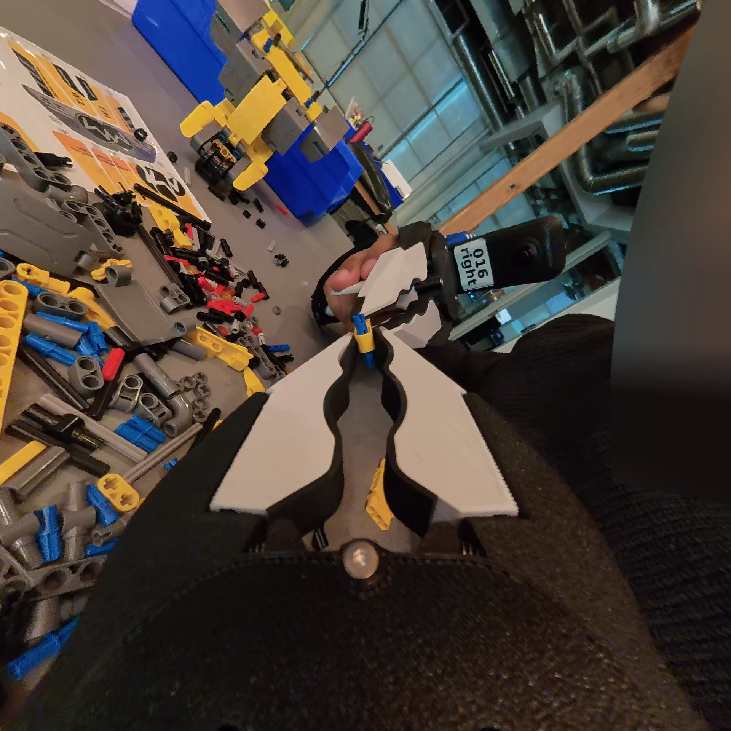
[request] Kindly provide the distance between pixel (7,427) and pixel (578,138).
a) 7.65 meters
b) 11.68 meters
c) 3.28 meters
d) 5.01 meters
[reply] c
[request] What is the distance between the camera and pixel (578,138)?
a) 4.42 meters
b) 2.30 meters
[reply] b
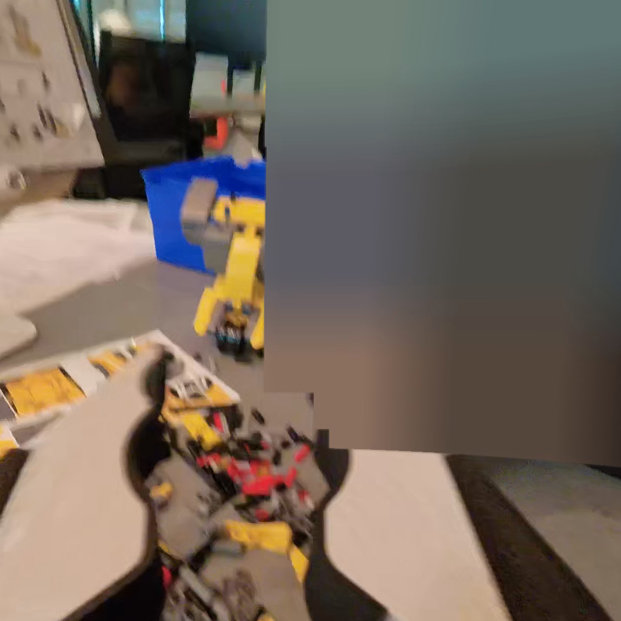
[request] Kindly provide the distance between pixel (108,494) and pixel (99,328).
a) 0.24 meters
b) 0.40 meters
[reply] b
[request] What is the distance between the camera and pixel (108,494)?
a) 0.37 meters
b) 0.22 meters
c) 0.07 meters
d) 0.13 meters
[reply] c
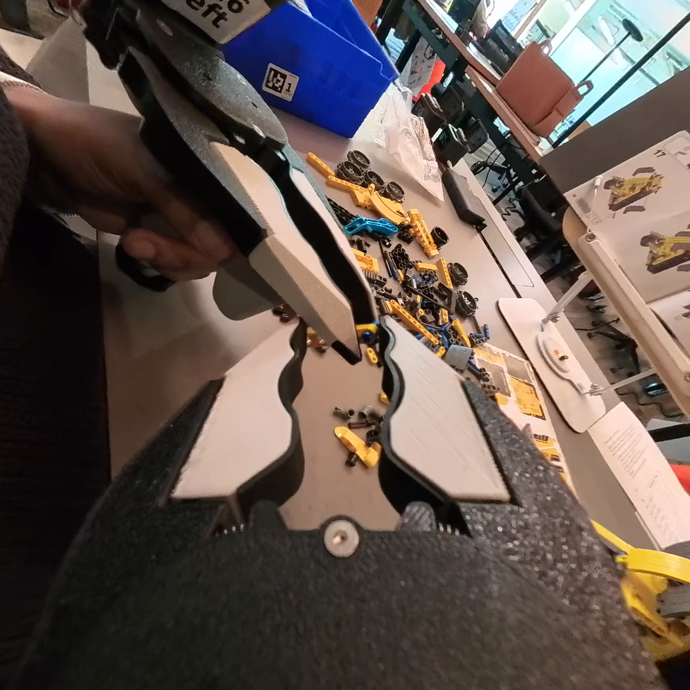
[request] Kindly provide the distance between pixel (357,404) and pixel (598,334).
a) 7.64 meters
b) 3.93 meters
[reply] b
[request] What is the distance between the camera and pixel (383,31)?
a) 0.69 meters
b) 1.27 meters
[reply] b
